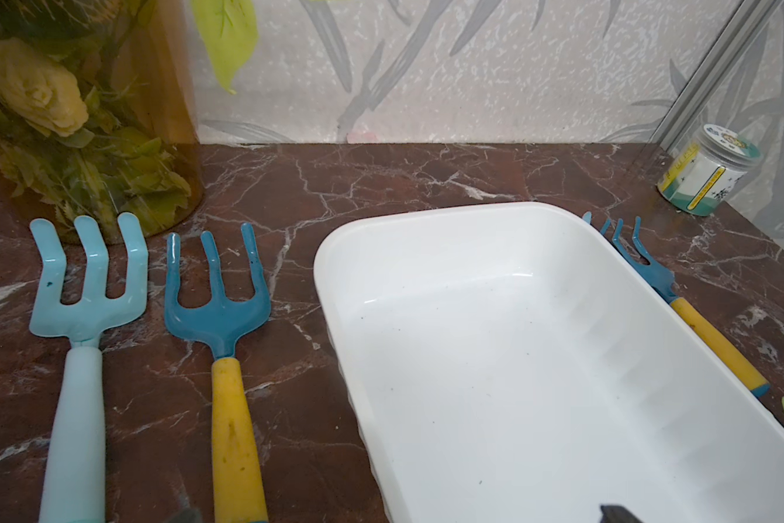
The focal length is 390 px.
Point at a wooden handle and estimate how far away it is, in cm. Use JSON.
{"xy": [236, 471], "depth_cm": 20.9}
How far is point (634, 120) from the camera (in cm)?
68.9
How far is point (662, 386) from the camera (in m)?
0.30
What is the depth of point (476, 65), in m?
0.51
